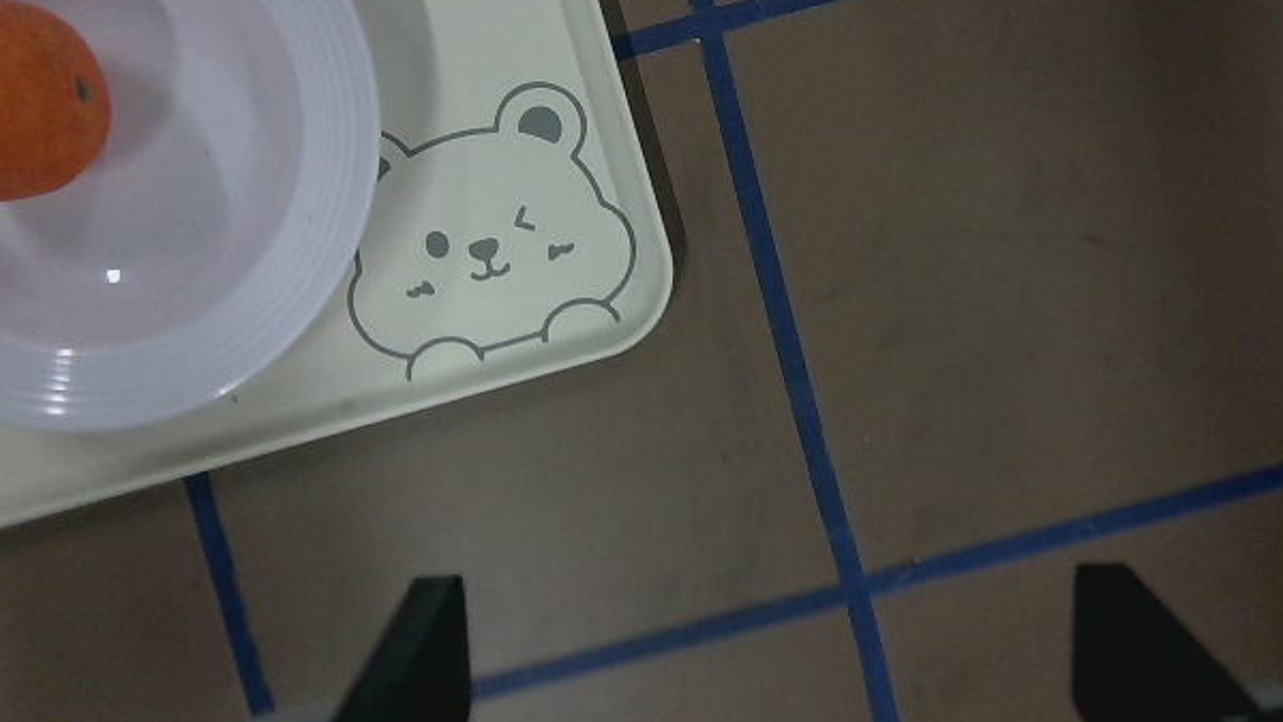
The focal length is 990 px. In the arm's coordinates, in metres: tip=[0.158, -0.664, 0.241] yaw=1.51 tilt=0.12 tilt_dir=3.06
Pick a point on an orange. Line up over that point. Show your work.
Orange: pixel (54, 93)
Spot straight below the gripper: (721, 392)
Error right in the picture ≈ -0.231 m
Error up in the picture ≈ 0.114 m
Picture right, in the arm's axes = (cos(yaw), sin(yaw)) = (cos(1.51), sin(1.51)) = (0.061, 0.998)
Picture up, in the arm's axes = (-sin(yaw), cos(yaw)) = (-0.998, 0.061)
Move = error right × picture right + error up × picture up = -0.231 × (0.061, 0.998) + 0.114 × (-0.998, 0.061) = (-0.128, -0.224) m
Goal = tip + move = (0.158, -0.664) + (-0.128, -0.224) = (0.030, -0.888) m
Length of the move = √((-0.128)² + (-0.224)²) = 0.258 m
Lined up before the move (within 0.02 m)? 0.258 ≥ 0.02, so no
